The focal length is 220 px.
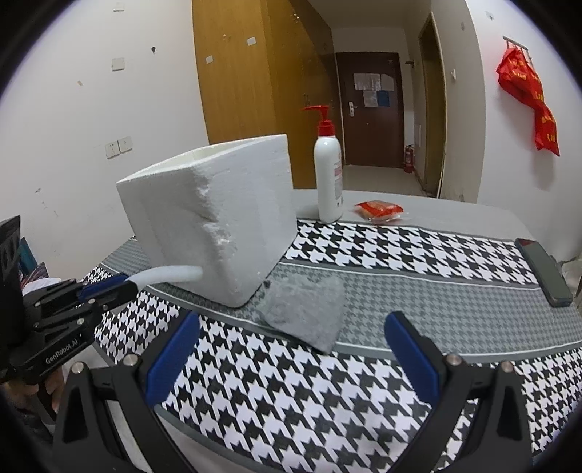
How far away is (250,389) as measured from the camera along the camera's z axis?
0.520 feet

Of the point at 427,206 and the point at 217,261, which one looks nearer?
the point at 217,261

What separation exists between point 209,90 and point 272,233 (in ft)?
5.18

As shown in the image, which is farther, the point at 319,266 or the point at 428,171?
the point at 428,171

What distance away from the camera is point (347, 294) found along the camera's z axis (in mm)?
240

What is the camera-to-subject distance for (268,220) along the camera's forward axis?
0.26 m

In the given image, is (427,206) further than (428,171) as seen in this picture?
No

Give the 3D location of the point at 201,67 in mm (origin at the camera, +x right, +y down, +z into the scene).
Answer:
(-655, -1317, 1132)

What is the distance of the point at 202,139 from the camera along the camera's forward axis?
56.06 inches

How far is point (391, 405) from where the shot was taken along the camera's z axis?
0.13 m

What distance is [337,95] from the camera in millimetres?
2869

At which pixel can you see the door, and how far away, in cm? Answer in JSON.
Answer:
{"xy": [369, 109], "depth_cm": 291.8}

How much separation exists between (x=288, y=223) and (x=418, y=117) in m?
3.25

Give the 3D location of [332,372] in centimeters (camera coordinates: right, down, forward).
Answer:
(3.5, 10.5, 16.5)

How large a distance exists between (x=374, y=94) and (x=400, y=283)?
146.24 inches

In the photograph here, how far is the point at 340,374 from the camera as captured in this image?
0.16 metres

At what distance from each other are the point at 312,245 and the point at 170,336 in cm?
26.7

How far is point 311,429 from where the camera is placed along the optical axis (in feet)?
0.41
